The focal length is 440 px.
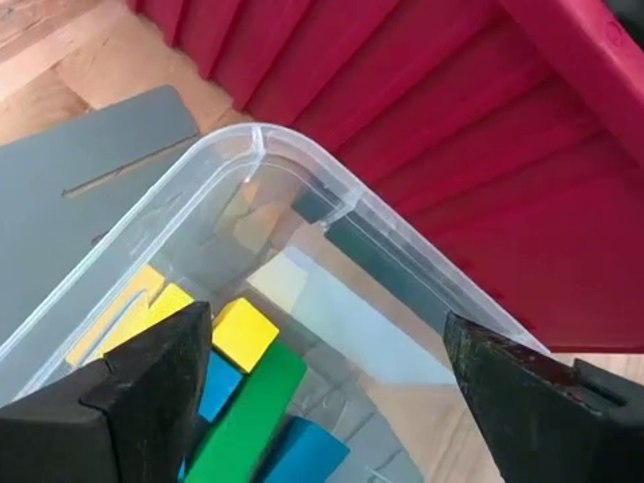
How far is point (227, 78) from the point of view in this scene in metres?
0.277

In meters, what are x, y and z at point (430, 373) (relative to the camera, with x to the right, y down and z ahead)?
(0.051, 0.064, 0.214)

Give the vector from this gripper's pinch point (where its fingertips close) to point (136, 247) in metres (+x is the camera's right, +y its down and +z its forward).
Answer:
(-0.056, -0.018, 0.016)

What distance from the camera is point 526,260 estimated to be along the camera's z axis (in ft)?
0.770

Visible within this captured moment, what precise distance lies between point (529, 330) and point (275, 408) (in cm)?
16.2

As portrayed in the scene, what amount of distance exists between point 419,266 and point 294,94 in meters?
0.136

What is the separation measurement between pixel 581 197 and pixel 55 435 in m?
0.202

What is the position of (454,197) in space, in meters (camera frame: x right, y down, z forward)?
(0.068, -0.023, 0.232)

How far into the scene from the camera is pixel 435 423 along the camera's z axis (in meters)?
0.337

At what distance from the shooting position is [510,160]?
0.195 metres

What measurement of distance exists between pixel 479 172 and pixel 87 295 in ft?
0.572

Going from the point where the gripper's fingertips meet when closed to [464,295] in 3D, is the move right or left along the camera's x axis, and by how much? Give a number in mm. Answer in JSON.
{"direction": "right", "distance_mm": 51}

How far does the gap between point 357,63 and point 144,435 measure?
0.605 ft

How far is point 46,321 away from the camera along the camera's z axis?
0.107 m

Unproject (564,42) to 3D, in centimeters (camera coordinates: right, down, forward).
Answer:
(7.8, -6.4, 14.7)

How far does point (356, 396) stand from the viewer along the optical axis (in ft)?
1.015

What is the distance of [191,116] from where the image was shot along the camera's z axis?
0.294m

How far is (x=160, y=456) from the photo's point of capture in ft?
0.257

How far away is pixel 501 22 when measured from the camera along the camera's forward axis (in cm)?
15.9

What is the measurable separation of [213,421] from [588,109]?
0.703 ft

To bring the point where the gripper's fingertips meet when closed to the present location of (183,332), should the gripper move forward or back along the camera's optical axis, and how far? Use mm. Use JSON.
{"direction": "back", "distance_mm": 23}

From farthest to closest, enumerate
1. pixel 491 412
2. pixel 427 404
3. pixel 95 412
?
pixel 427 404
pixel 491 412
pixel 95 412

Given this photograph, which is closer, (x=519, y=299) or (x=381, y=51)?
(x=381, y=51)

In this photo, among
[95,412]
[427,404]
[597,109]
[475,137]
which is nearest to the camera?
[95,412]

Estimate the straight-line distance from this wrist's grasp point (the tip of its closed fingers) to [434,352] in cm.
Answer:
10.3

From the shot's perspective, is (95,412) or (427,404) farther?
(427,404)

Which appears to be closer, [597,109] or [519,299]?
[597,109]
